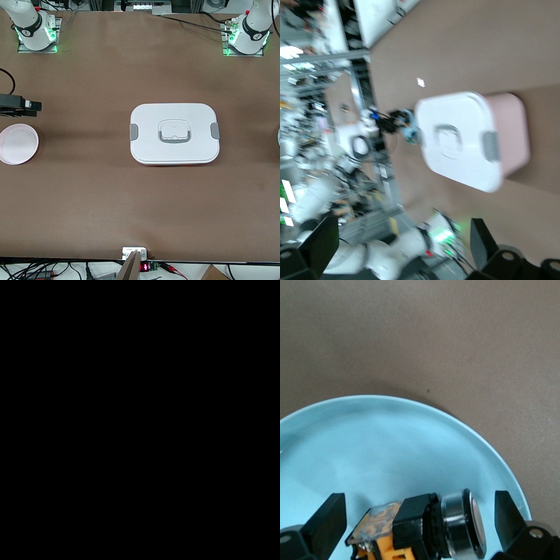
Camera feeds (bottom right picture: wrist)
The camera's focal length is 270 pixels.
Give the end-effector-frame move to the blue plate @ x=368, y=444, all three parts. Give it in cm. -> left 3.3 centimetres, then up 3.4 centimetres, then forward 0.2 centimetres
Compute the distance between the fingertips and the orange switch @ x=416, y=528. Give it in cm. -> about 3.2 centimetres
